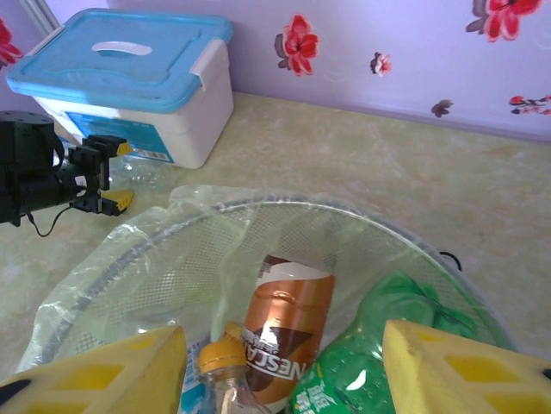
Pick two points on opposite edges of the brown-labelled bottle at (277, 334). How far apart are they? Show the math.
Physical span ≈ 5.3 cm
Edges: (245, 325), (319, 346)
Span in pixels = √((319 - 245)² + (346 - 325)²) = 77 px
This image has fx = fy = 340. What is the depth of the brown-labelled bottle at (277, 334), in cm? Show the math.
Depth = focal length · physical span / span in pixels = 340 · 5.3 / 77 = 23.4 cm
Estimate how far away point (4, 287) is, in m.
0.528
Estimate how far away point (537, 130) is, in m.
0.603
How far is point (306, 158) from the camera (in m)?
0.624
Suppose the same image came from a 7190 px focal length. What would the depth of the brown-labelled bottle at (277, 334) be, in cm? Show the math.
Depth = focal length · physical span / span in pixels = 7190 · 5.3 / 77 = 494.9 cm
